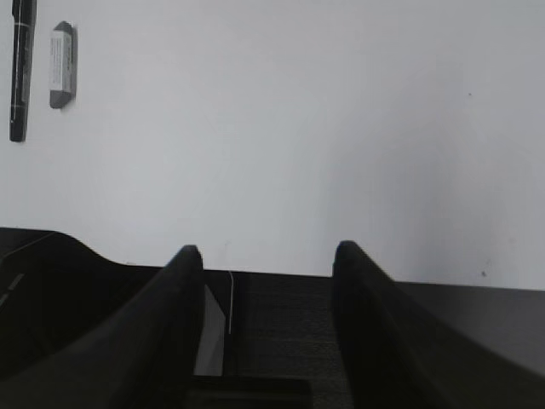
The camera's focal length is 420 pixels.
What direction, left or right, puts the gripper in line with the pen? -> left
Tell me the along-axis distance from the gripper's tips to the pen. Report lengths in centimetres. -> 23.2
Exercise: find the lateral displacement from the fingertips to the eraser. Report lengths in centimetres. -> 15.1 to the left
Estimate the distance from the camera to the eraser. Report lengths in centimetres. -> 31.2
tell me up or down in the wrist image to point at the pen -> up
